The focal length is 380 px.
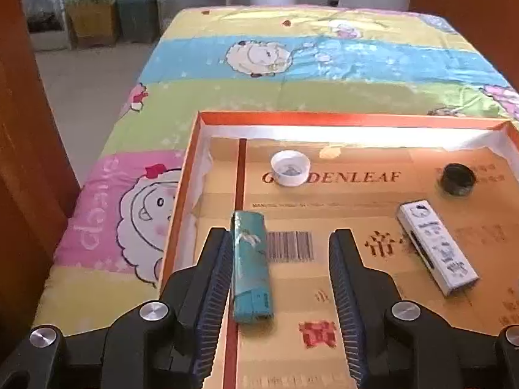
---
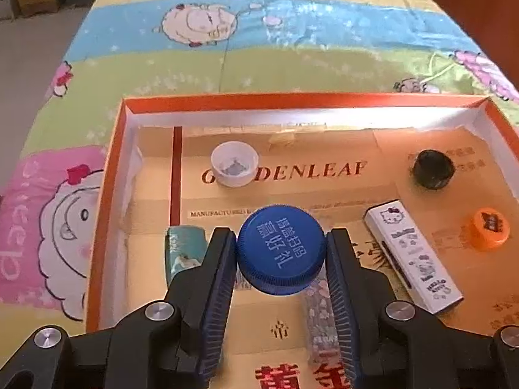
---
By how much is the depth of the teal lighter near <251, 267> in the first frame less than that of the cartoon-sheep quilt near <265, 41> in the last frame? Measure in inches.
6.4 in
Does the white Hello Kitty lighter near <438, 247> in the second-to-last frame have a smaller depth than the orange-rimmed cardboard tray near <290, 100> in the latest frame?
yes
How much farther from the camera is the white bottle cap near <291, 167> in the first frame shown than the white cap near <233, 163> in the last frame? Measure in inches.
2.1 in
